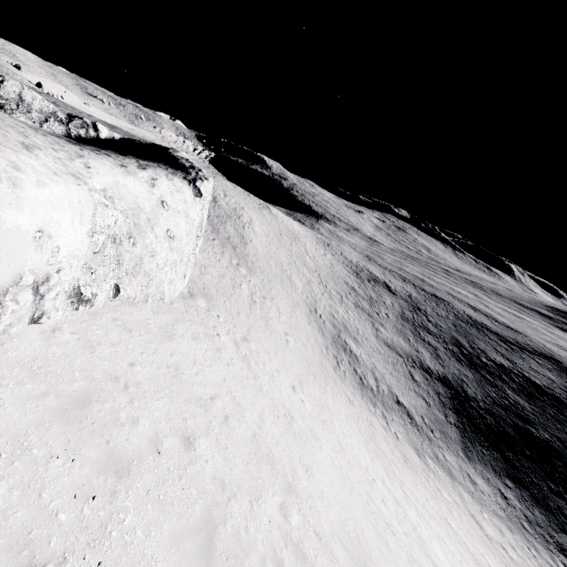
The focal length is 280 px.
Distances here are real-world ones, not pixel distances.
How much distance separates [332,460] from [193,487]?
34.2 ft

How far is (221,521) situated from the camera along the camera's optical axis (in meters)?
6.82

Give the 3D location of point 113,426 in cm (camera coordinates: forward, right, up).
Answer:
(695, -416, -351)

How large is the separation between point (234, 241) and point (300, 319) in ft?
42.4

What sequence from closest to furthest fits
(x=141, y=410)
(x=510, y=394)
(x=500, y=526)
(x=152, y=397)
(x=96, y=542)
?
(x=96, y=542), (x=141, y=410), (x=152, y=397), (x=500, y=526), (x=510, y=394)

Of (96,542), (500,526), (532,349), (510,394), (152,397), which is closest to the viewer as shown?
(96,542)

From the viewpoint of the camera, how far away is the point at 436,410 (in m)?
37.7

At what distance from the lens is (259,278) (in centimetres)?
3394

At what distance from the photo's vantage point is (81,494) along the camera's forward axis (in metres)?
5.23

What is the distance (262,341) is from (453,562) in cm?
1706

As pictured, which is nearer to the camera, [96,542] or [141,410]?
[96,542]

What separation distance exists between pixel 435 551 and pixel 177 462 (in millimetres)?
16437

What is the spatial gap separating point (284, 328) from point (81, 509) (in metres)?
25.0

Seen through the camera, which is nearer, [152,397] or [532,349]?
[152,397]

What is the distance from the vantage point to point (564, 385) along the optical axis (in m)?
56.1

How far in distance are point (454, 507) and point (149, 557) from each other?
92.7ft

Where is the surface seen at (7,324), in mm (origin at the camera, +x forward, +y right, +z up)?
(6820, -6639, -991)

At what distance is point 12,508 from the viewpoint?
4430 mm

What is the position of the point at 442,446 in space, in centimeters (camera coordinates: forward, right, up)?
(3238, 1816, -1867)

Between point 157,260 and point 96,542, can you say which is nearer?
point 96,542

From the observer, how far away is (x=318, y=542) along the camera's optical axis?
8633mm

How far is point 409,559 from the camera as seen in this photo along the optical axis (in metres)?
12.1

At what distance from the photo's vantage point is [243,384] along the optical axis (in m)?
14.5
